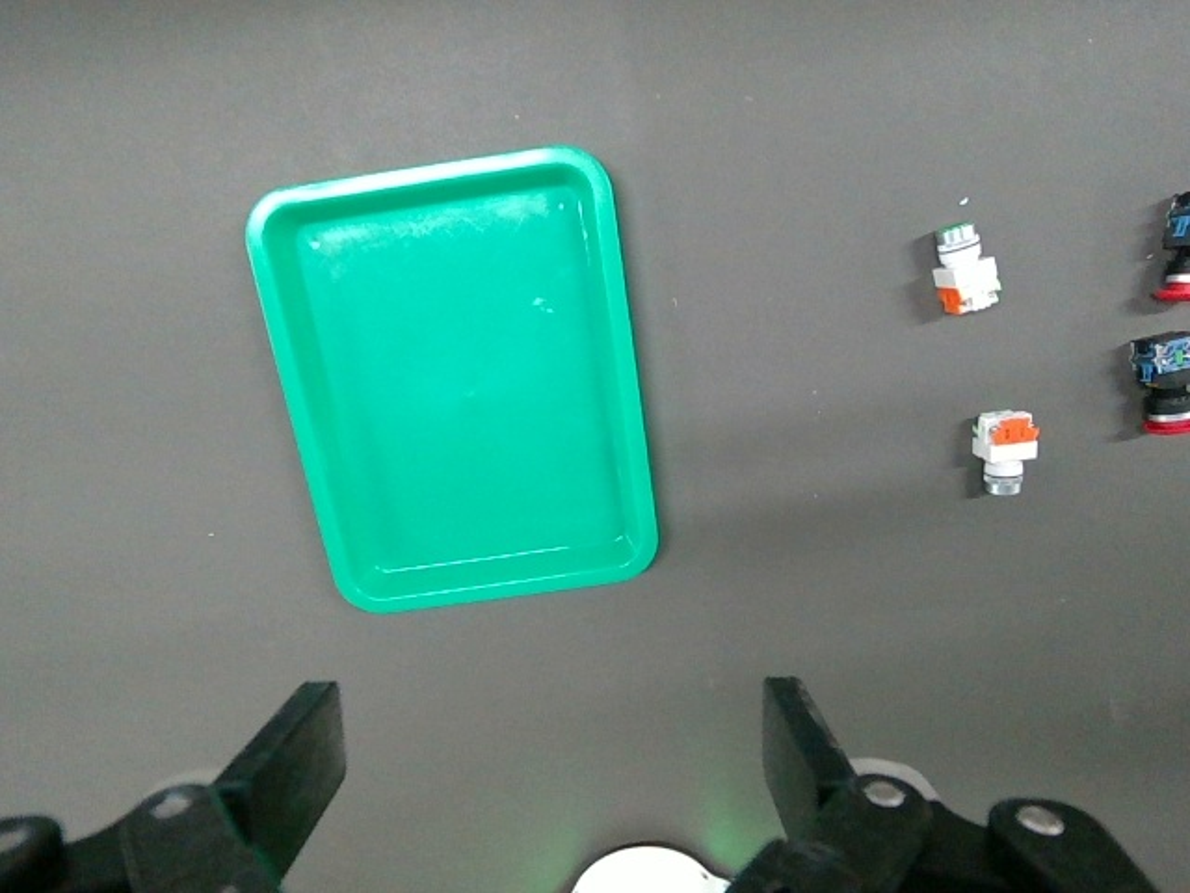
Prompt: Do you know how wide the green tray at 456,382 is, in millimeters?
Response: 266 mm

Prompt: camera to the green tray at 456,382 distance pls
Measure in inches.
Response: 22 in

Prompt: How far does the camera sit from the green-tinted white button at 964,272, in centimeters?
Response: 52 cm

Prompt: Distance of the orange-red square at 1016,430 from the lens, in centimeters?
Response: 55 cm

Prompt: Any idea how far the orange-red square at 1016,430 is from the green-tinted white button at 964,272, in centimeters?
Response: 13 cm

